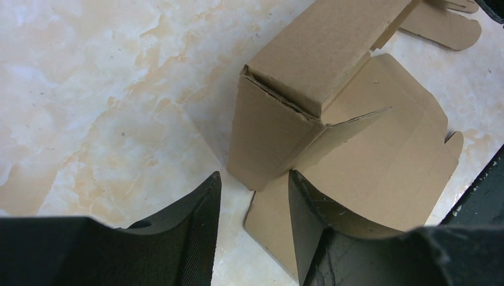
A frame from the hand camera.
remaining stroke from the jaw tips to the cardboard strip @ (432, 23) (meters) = 0.235
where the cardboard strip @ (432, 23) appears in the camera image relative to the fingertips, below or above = above
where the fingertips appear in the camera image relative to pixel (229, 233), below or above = above
